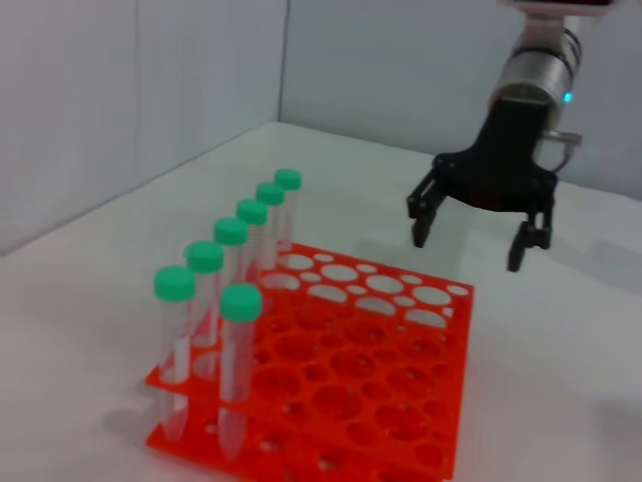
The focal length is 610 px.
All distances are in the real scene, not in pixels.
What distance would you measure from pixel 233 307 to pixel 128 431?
132 mm

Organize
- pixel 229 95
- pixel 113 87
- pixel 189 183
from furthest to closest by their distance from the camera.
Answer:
pixel 229 95 → pixel 189 183 → pixel 113 87

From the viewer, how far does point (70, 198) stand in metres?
0.59

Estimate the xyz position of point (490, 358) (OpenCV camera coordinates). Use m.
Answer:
(0.140, 0.092, 0.491)

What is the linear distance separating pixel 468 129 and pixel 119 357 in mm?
673

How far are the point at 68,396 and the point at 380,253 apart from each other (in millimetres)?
339

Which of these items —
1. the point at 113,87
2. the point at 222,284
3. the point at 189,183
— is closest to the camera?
the point at 222,284

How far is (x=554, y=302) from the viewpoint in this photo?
1.928ft

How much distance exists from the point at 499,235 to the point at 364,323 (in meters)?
0.35

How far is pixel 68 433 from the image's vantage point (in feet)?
1.20

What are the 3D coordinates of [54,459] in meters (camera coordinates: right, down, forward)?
(-0.146, 0.122, 0.347)

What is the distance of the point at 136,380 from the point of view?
41.4 centimetres

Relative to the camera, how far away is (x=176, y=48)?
694mm

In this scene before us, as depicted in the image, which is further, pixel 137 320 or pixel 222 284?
pixel 137 320

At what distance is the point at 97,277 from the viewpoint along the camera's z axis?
520 millimetres

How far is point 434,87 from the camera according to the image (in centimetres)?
92.4

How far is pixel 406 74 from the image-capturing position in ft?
3.05

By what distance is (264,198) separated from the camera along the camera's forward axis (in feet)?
1.42

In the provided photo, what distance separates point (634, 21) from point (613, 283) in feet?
1.32

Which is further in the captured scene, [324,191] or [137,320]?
[324,191]

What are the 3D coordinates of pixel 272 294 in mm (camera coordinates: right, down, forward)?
(-30, 37, 443)

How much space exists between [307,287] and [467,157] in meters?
0.17
